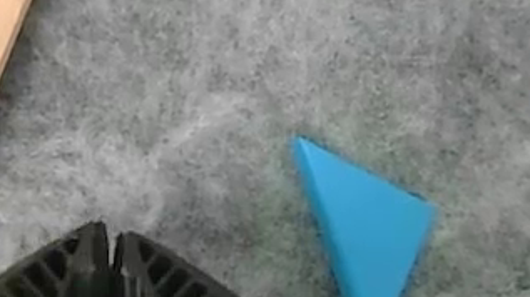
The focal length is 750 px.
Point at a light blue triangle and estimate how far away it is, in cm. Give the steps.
Pixel: (363, 229)
Endpoints: (324, 249), (433, 211)
Size in pixels = sqrt((433 - 324)**2 + (249 - 211)**2) = 115 px
True size ~ 2.6 cm
Depth = focal length * true size / size in pixels = 750 * 2.6 / 115 = 17.0 cm
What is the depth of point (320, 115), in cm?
17.0
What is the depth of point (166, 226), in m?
0.161
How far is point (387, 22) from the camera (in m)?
0.175
